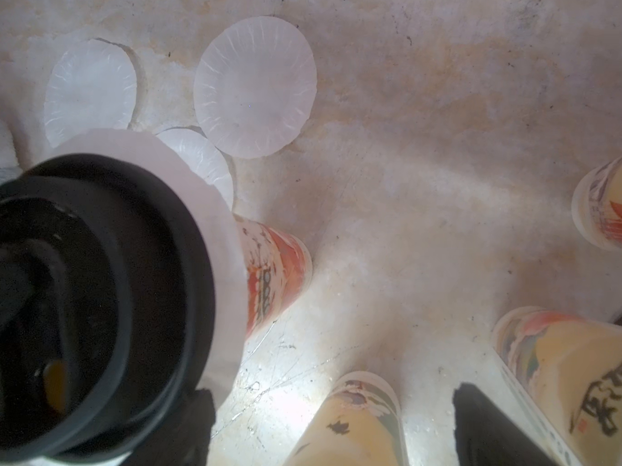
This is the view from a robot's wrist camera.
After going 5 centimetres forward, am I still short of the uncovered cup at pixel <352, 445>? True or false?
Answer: false
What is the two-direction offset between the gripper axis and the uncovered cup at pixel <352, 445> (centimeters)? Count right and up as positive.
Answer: +1.0, -5.8
